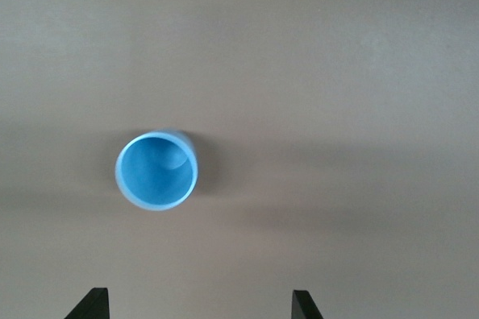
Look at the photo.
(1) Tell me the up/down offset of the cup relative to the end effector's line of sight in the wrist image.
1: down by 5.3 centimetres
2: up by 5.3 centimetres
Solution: 2
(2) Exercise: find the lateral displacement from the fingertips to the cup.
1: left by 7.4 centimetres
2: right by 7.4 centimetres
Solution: 1
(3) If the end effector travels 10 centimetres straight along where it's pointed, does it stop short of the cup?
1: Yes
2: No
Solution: 1
